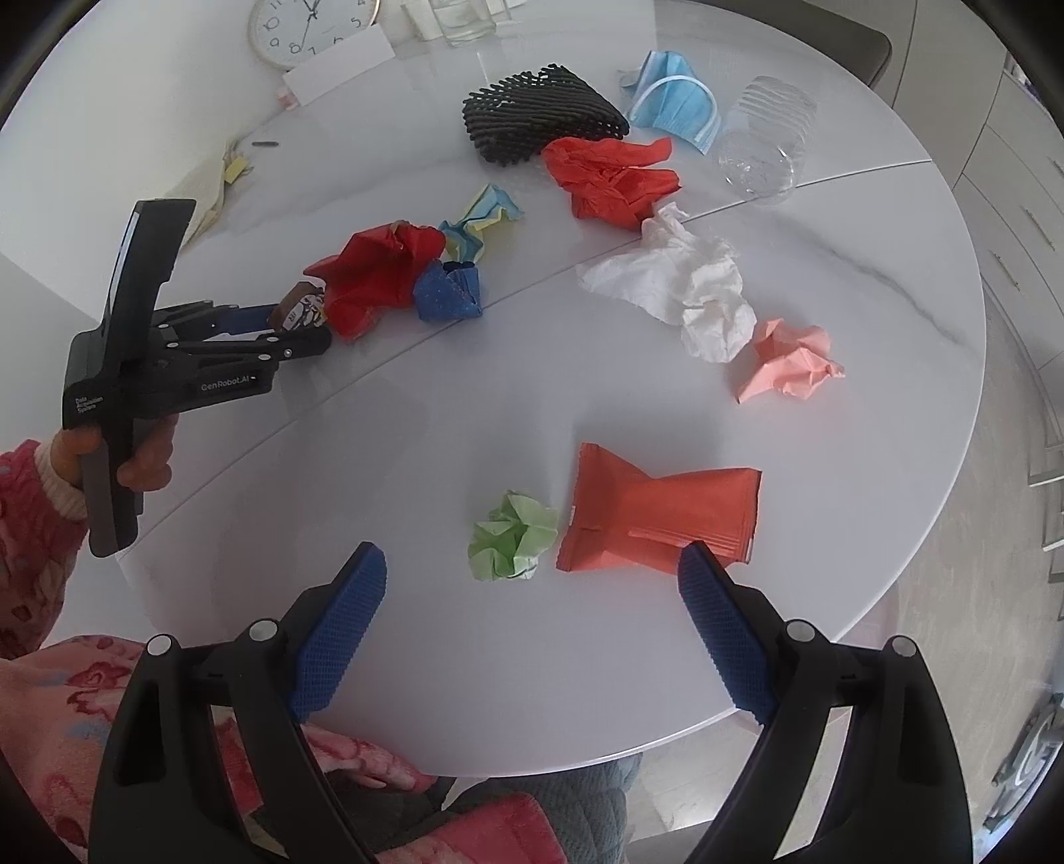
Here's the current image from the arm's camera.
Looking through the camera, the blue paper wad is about 19.6 cm away.
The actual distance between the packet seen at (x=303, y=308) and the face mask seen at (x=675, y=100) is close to 31.6 cm.
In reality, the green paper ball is 3.9 cm wide.
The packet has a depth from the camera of 23.3 cm.
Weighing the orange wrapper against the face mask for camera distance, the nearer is the orange wrapper.
